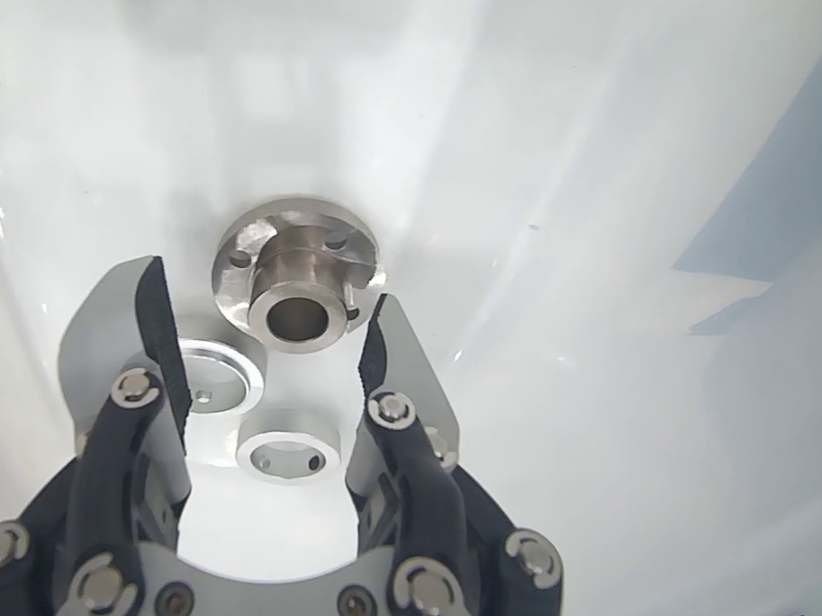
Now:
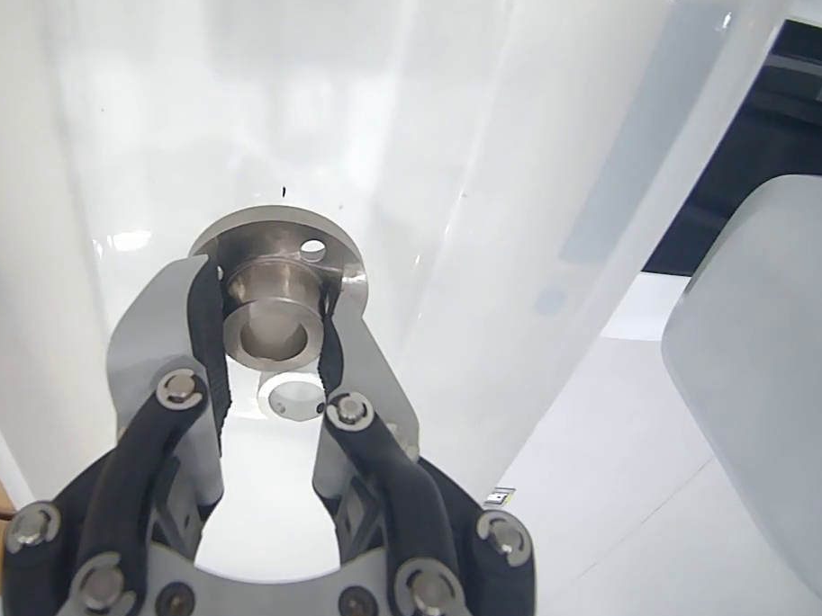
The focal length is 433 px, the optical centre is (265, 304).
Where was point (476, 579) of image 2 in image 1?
on the gripper
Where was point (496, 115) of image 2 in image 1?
[603, 116]
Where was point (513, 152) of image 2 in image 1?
[615, 169]
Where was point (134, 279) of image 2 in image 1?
[73, 313]
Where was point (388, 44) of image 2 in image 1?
out of view
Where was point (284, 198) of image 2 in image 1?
hidden
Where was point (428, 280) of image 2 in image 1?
[465, 325]
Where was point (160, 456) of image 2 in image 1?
on the gripper
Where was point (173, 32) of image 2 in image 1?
out of view
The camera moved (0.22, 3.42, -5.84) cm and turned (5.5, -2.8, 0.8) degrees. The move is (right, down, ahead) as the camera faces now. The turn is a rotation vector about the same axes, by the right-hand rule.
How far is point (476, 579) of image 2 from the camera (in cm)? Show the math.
Same point in image 1: it moves with the camera, so can't triangulate
Depth ≈ 6.8 cm
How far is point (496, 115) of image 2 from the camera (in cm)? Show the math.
Same point in image 1: (603, 116)
Lens distortion: too large to triangulate
Depth ≈ 16.7 cm
